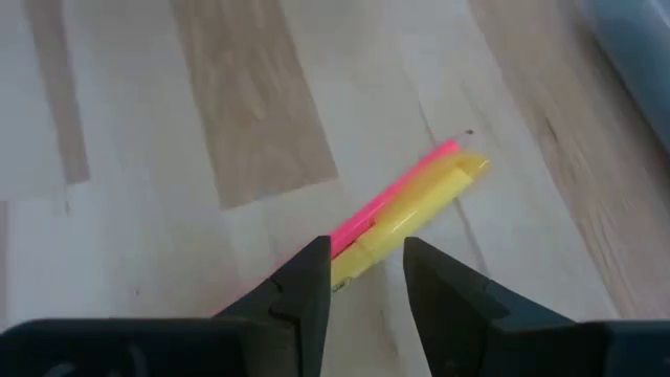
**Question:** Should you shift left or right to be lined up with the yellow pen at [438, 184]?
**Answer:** Right.

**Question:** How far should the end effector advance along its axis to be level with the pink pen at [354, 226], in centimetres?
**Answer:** ~2.1 centimetres.

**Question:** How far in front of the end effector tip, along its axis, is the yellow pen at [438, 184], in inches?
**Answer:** ~1.2 inches.

